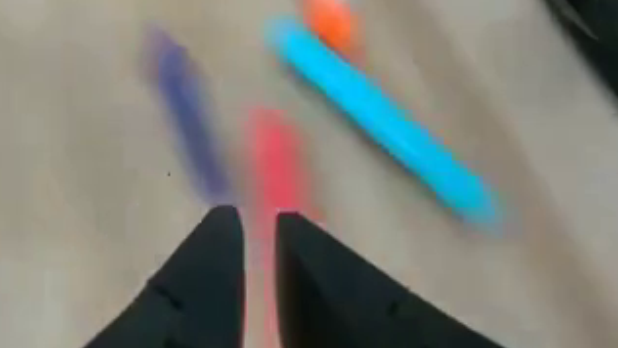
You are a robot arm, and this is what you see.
camera to point column 165, row 16 distance pls
Options: 63.2 cm | 29.6 cm
29.6 cm

Which is farther away in this picture, point column 499, row 135 or point column 221, row 237?
Options: point column 499, row 135 | point column 221, row 237
point column 499, row 135

How far does the camera sit from point column 550, row 45?
Options: 22.9 cm | 34.3 cm
34.3 cm

Depth of point column 133, row 85 from the viewer?
Options: 18.2 cm | 27.4 cm | 8.0 cm | 12.1 cm
27.4 cm

Point column 396, row 206 vs point column 194, row 259: is the first one farther from the camera?
Options: Yes | No
Yes

